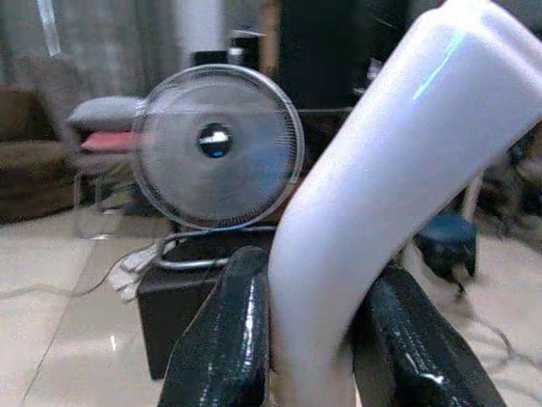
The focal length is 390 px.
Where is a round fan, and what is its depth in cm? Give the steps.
Location: (219, 151)
Opposite edges: (138, 147), (303, 147)
Size in the image = 303 − 138 = 165 px
Actual size ≈ 42.3 cm
Distance from the camera = focal length × actual size / size in the image = 390 × 42.3 / 165 = 100.0 cm
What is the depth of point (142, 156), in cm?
97.8
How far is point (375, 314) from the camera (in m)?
0.067
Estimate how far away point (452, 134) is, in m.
0.064
